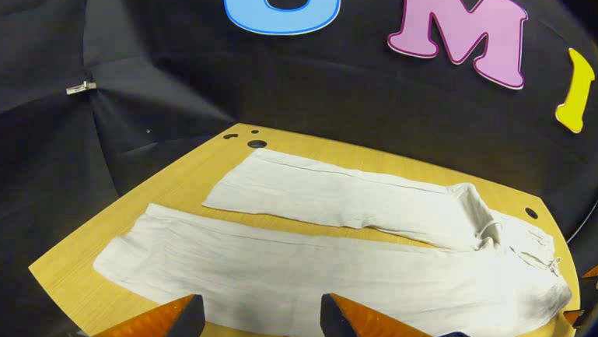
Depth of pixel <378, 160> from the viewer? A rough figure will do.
65cm.

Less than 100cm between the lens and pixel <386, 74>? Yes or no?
Yes.

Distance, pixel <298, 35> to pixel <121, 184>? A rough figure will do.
80cm.

